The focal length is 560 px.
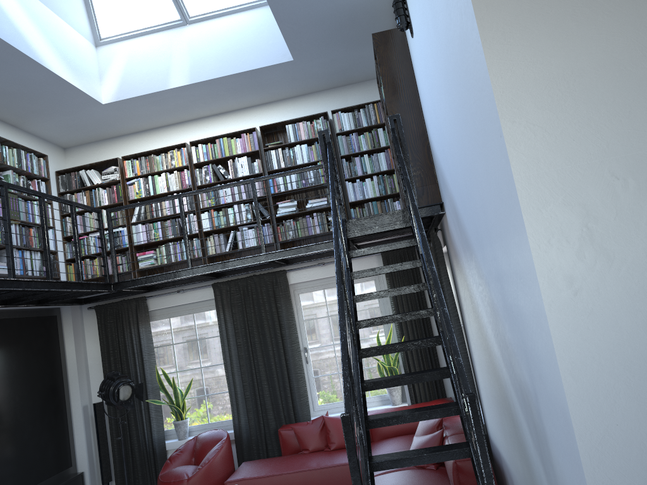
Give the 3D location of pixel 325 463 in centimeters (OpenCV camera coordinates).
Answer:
(2, 240, 550)

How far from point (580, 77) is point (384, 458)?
208 cm

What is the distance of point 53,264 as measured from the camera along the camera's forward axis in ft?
20.7

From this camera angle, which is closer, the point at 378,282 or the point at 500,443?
the point at 500,443

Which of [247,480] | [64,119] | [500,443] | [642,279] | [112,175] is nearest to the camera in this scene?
[642,279]

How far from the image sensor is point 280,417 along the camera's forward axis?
21.3 ft

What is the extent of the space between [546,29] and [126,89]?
5.23 metres

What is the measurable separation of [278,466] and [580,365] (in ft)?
14.4

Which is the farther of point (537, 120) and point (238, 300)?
point (238, 300)

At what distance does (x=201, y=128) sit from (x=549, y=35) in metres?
5.68

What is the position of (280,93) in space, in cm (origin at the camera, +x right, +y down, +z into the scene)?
(-54, -157, 694)

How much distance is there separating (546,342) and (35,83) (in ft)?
17.7

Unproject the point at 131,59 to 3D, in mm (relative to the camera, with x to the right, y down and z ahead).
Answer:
(-2176, -1828, 6354)

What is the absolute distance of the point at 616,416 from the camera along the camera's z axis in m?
1.94

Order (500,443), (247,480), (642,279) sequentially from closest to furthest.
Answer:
(642,279)
(500,443)
(247,480)

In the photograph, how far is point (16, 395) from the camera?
230 inches

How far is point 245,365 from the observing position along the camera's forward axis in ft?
21.9

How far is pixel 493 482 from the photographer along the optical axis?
7.79 ft

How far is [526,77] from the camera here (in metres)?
2.14

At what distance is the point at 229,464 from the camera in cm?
600

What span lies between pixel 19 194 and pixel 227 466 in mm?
3621

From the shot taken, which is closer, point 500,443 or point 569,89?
point 569,89

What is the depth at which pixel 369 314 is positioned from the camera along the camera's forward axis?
6791 millimetres
